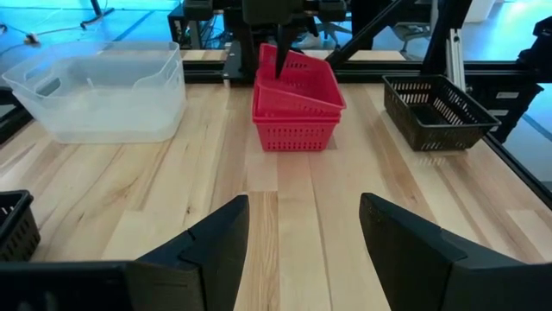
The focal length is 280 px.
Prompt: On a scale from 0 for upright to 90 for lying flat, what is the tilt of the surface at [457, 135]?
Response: 8°

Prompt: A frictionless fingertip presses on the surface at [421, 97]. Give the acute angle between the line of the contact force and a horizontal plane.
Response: 18°

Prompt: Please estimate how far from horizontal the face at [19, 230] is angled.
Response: 76°

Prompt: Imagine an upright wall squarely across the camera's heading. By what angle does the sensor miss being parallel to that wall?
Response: 40°

